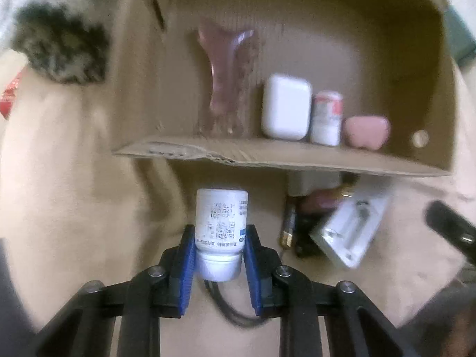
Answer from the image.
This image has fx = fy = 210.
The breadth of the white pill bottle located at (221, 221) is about 2.5 centimeters.
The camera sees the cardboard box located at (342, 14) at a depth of 15.7 centimeters.
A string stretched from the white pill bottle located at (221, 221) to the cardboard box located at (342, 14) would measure 24.7 centimeters.
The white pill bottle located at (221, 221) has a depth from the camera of 10.0 centimeters.
